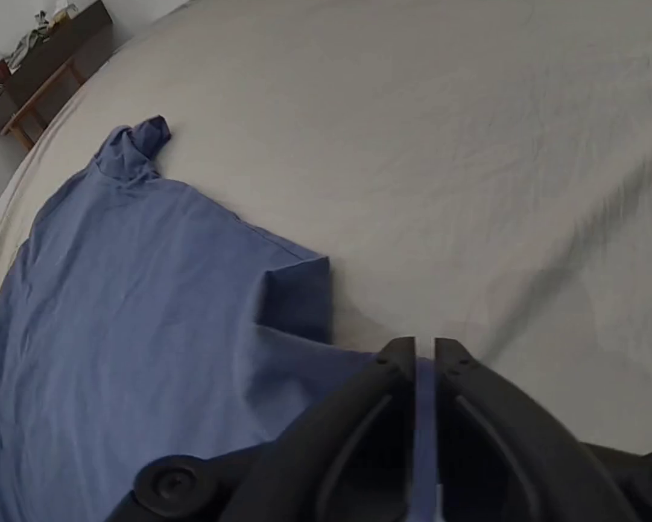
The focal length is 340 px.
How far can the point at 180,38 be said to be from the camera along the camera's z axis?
2.222ft

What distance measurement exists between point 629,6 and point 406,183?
1.328 feet

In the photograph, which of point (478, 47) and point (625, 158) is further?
point (478, 47)

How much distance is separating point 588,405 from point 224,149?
1.107 ft

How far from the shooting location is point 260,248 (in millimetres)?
230

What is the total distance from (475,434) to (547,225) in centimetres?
14.0

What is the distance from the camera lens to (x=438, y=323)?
16.2cm

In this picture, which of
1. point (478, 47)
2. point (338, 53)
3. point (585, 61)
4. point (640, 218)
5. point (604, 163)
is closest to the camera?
point (640, 218)

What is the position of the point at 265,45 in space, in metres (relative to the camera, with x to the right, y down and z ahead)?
(-0.105, -0.301, 0.432)

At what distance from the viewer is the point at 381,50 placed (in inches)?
12.27

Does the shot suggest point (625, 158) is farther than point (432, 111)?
No

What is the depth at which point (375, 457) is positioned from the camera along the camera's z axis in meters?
0.073

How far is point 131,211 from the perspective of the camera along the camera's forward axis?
327 mm

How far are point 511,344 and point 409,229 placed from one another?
0.288 feet

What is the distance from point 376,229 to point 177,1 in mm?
1396

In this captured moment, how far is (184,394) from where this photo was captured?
0.198 meters

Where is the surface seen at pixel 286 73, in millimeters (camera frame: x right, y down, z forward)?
(-54, -208, 353)

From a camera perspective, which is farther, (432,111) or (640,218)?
(432,111)

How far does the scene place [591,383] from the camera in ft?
0.385

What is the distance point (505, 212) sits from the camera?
174 millimetres

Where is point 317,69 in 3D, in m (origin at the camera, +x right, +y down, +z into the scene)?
(-0.018, -0.204, 0.335)

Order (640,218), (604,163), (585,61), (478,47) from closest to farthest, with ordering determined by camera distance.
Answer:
(640,218)
(604,163)
(585,61)
(478,47)

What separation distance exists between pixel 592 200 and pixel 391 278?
127 millimetres
